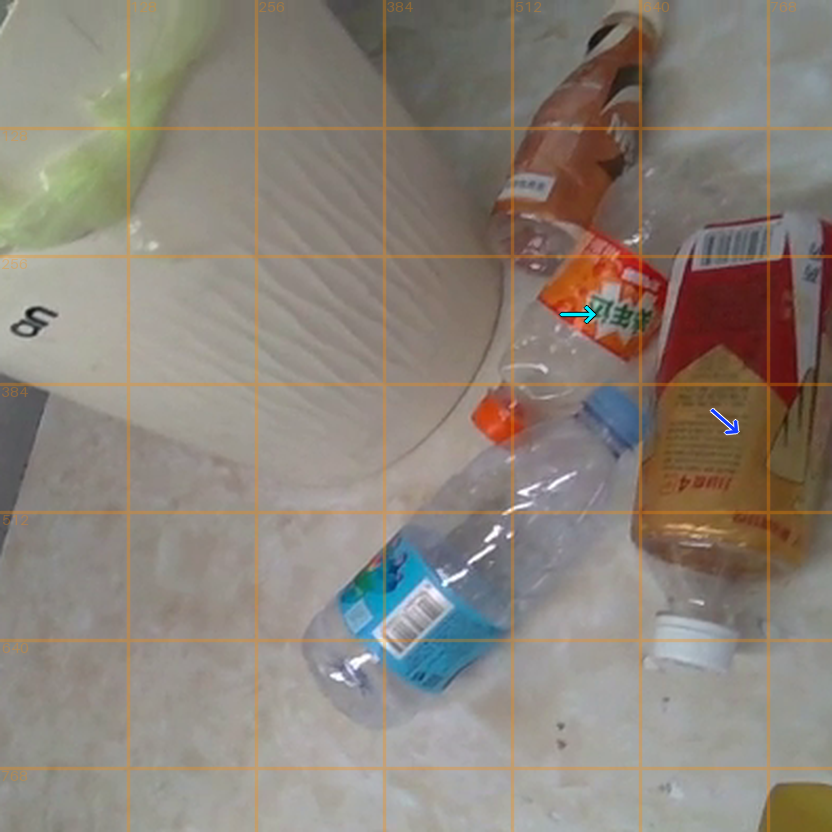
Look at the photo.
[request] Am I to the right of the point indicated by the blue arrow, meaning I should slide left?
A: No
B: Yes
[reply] A: No
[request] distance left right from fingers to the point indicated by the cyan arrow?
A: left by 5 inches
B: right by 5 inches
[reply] B: right by 5 inches
